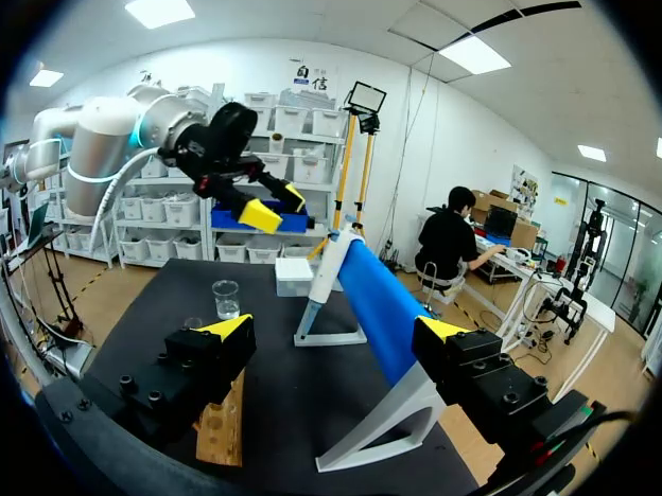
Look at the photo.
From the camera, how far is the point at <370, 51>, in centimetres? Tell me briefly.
Looks like 181 centimetres.
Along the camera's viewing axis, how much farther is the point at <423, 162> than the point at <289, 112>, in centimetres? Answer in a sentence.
I'd say 91 centimetres.
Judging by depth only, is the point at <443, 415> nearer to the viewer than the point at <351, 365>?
No.
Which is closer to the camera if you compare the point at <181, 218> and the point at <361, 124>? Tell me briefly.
The point at <181, 218>.
